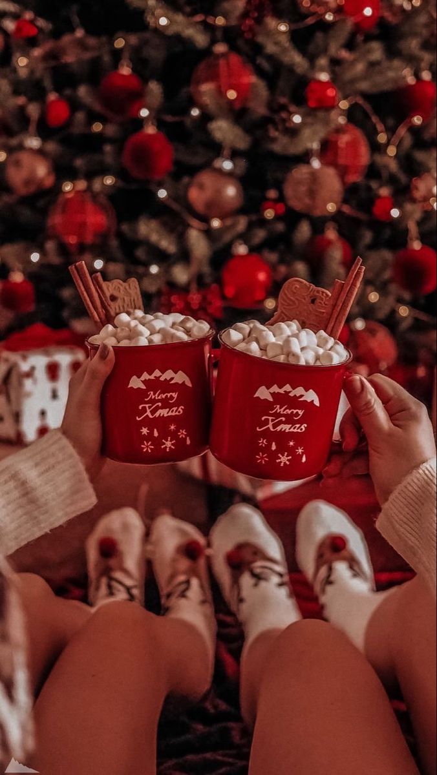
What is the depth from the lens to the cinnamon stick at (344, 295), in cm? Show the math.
Opposite edges: (361, 259), (329, 336)
Physical size parallel to the image plane: about 8.4 cm
Size in the image = sqrt((361 - 329)^2 + (336 - 259)^2) = 83 px
Focal length: about 640 px
Depth = focal length * physical size / size in the image = 640 * 8.4 / 83 = 64.8 cm
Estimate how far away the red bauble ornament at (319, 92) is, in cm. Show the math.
Opposite edges: (305, 95), (338, 95)
Physical size parallel to the image plane: about 8.5 cm
Size in the image = 338 - 305 = 33 px
Depth = focal length * physical size / size in the image = 640 * 8.5 / 33 = 164.8 cm
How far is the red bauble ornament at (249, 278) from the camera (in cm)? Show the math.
Opposite edges: (247, 253), (247, 310)
Physical size parallel to the image plane: about 14.9 cm
Size in the image = 310 - 253 = 57 px
Depth = focal length * physical size / size in the image = 640 * 14.9 / 57 = 167.3 cm
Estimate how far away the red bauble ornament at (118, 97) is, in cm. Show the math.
Opposite edges: (121, 70), (121, 119)
Physical size parallel to the image plane: about 12.6 cm
Size in the image = 119 - 70 = 49 px
Depth = focal length * physical size / size in the image = 640 * 12.6 / 49 = 164.6 cm
